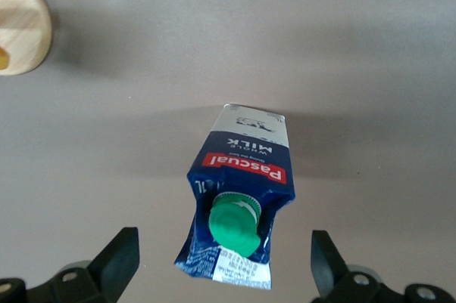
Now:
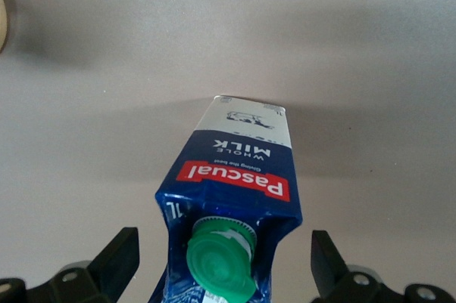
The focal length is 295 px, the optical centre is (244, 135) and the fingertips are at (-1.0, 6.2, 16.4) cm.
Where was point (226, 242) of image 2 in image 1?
[239, 209]
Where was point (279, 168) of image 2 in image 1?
[279, 161]
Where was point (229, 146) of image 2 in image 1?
[240, 143]
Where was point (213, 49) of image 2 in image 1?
[225, 64]
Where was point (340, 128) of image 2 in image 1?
[332, 135]
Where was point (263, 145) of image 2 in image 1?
[266, 144]
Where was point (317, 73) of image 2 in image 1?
[313, 86]
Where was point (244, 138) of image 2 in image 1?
[251, 138]
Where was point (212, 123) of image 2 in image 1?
[225, 126]
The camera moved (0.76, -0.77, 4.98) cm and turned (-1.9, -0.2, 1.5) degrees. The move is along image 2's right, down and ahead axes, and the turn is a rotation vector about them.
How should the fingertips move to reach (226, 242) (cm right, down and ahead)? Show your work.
In image 1: (239, 209)
Lens distortion: small
Corrected for the turn = (239, 209) rotated by (1.9, 0.2, -1.5) degrees = (242, 199)
Shift in y = 199 − 242 = -43 px
Pixels from centre = 199 − 135 = 64 px
Depth = (focal length × move down − pixels from centre × move ahead) / shift = (295 × (-0.77) − 64 × 4.98) / (-43) = (-227.15 − 318.72) / (-43) = -545.87 / (-43) = 12.7 cm
Right of the camera = (x − centre x) × depth / focal length = (226 − 244) × 12.7 / 295 = -0.8 cm
Down from the camera = (y − centre y) × depth / focal length = (242 − 135) × 12.7 / 295 = 4.6 cm
From the fingertips = (right, down, depth) − fingertips = (-0.8, 4.6, 12.7) − (-1.0, 6.2, 16.4) = (0.2, -1.6, -3.7) cm
Between the fingers? no
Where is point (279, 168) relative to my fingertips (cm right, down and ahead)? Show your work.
In image 1: (279, 161)
Lens distortion: small
Corrected for the turn = (279, 161) rotated by (1.9, 0.2, -1.5) degrees = (281, 150)
Shift in y = 150 − 168 = -18 px
Pixels from centre = 150 − 135 = 15 px
Depth = (focal length × move down − pixels from centre × move ahead) / shift = (295 × (-0.77) − 15 × 4.98) / (-18) = (-227.15 − 74.7) / (-18) = -301.85 / (-18) = 16.8 cm
Right of the camera = (x − centre x) × depth / focal length = (279 − 244) × 16.8 / 295 = 2.0 cm
Down from the camera = (y − centre y) × depth / focal length = (168 − 135) × 16.8 / 295 = 1.9 cm
From the fingertips = (right, down, depth) − fingertips = (2.0, 1.9, 16.8) − (-1.0, 6.2, 16.4) = (3.0, -4.3, 0.4) cm
Between the fingers? no
